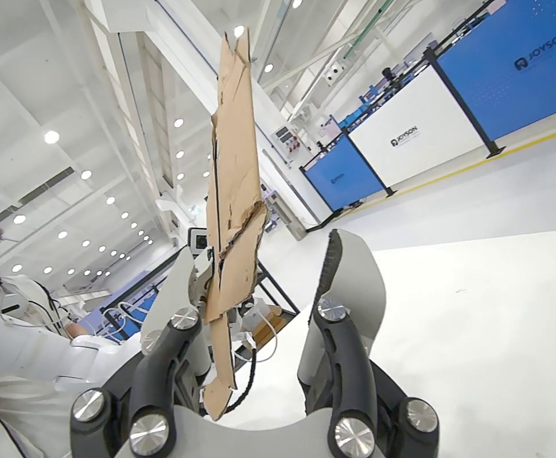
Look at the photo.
Q: closest to cam between the point at [121, 63] and the point at [493, 47]? Reply in plain English.
A: The point at [493, 47], by the look of it.
Q: distance camera the point at [450, 252]
Reply in plain English.
A: I'd estimate 0.52 m.
Q: Say which is nearer to the lens: the point at [364, 276] or the point at [415, 229]. Reply in plain English.
A: That would be the point at [364, 276].
Q: Range to the point at [228, 12]? Reply in plain English.
A: The camera is 4.17 m from the point at [228, 12].
